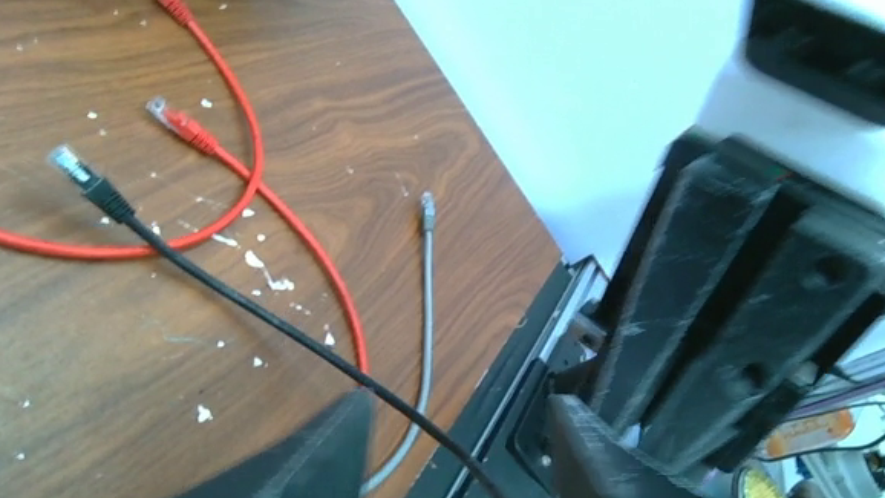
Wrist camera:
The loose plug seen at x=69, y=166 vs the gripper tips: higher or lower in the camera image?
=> The loose plug seen at x=69, y=166 is higher in the camera image.
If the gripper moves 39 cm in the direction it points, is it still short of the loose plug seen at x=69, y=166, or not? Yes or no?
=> No
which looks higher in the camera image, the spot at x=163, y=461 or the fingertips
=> The fingertips are higher in the camera image.
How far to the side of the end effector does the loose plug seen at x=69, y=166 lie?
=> Approximately 20.4 cm to the left.
